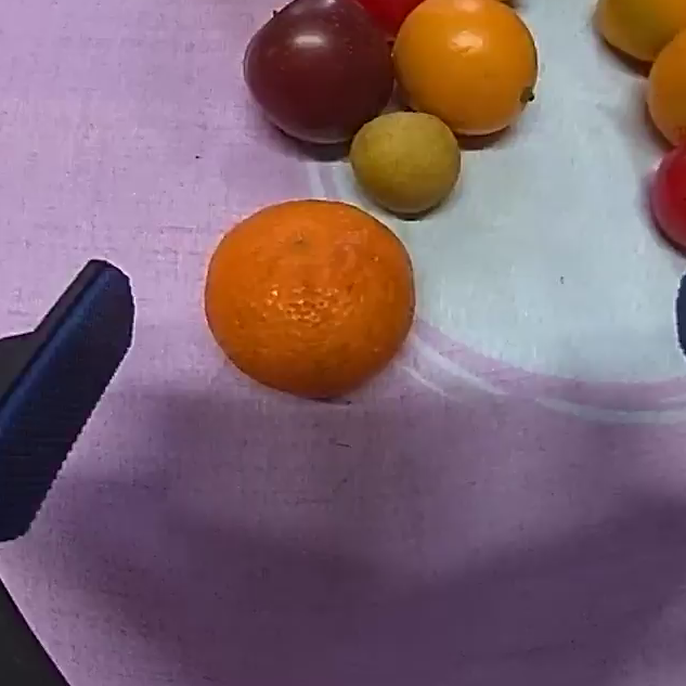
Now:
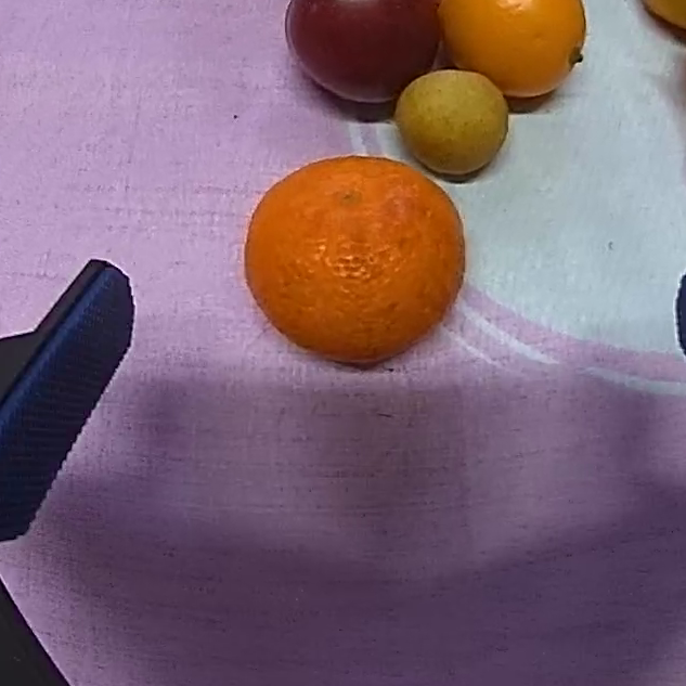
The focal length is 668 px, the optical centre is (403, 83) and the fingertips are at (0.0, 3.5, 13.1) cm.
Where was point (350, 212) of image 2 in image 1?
[301, 259]
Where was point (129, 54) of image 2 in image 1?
[95, 94]
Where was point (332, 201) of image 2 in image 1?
[284, 247]
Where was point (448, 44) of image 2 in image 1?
[402, 85]
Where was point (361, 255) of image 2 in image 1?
[311, 299]
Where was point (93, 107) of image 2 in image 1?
[61, 147]
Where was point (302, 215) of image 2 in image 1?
[257, 260]
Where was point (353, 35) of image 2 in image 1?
[308, 81]
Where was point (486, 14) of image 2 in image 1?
[438, 56]
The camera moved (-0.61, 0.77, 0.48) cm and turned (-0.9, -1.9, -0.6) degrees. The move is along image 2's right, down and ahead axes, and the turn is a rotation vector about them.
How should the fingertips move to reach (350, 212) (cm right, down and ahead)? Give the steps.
Match in image 1: (301, 259)
Lens distortion: too large to triangulate
Depth ≈ 12.1 cm
Right of the camera = (x - centre x) × depth / focal length = (350 - 403) × 12.1 / 668 = -1.0 cm
Down from the camera = (y - centre y) × depth / focal length = (212 - 83) × 12.1 / 668 = 2.3 cm
Offset = (right, down, depth) - fingertips = (-1.0, 2.3, 12.1) - (0.0, 3.5, 13.1) = (-1.0, -1.2, -1.0) cm
Between the fingers? maybe
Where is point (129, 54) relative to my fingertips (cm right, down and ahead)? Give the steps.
Match in image 1: (95, 94)
Lens distortion: too large to triangulate
Depth ≈ 17.8 cm
Right of the camera ≈ -7.8 cm
Down from the camera ≈ -0.8 cm
Offset = (right, down, depth) - fingertips = (-7.8, -0.8, 17.8) - (0.0, 3.5, 13.1) = (-7.8, -4.3, 4.7) cm
Between the fingers? no
